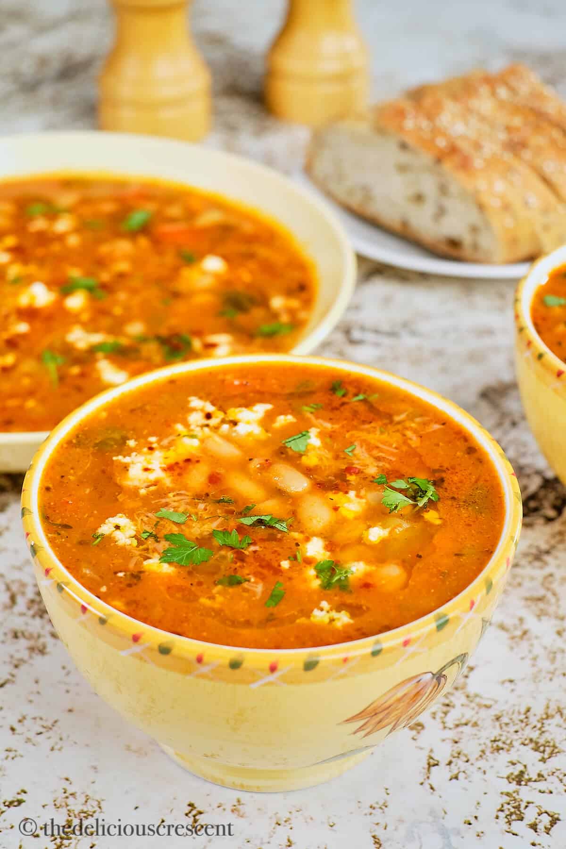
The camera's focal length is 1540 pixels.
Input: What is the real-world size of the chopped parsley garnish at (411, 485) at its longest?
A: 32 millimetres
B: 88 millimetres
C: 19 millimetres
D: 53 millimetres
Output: C
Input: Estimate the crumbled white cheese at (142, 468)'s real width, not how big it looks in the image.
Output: 13 millimetres.
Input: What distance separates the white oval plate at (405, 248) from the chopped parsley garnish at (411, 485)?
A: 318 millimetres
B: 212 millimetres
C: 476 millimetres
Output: A
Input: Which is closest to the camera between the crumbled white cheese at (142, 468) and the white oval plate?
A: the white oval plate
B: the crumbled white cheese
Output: B
